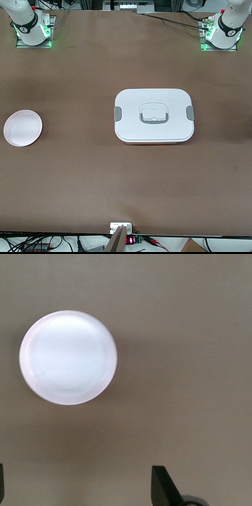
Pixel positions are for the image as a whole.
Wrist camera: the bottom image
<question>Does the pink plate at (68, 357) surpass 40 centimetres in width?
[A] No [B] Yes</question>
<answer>A</answer>
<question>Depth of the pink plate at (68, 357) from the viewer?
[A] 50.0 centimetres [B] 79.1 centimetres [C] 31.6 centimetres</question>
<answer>A</answer>
